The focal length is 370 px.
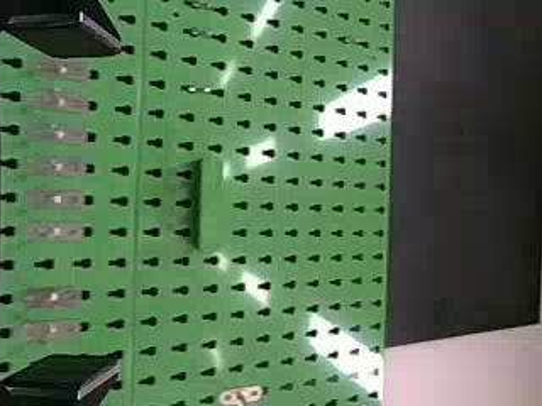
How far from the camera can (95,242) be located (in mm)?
603

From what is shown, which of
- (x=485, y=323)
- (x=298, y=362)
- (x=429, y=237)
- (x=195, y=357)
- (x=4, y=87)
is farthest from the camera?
(x=485, y=323)

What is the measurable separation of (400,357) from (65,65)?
92.7 centimetres

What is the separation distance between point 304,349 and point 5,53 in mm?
689

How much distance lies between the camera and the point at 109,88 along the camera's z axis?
0.611 metres

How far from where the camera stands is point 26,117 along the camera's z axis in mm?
579

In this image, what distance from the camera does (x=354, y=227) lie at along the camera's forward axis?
2.427ft

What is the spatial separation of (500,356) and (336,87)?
90.0 centimetres

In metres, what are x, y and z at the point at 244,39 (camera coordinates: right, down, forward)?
(-0.046, -0.299, 0.677)

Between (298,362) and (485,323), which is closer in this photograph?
(298,362)

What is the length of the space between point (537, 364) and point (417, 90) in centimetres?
91.6

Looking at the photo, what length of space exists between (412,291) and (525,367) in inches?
20.69

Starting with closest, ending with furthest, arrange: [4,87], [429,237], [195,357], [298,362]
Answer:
[4,87], [195,357], [298,362], [429,237]

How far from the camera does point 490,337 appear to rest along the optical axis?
0.974 m

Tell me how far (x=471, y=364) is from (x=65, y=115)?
3.641 feet

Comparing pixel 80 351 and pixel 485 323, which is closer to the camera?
pixel 80 351

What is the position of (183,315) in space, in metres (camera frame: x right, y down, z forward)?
(-0.151, 0.198, 0.655)

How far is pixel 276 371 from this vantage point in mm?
689

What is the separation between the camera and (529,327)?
3.346ft

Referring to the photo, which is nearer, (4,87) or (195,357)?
(4,87)

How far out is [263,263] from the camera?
682mm

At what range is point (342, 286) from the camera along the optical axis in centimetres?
73.1

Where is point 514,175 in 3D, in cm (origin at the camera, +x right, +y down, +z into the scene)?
(69.0, -8.0, 97.2)
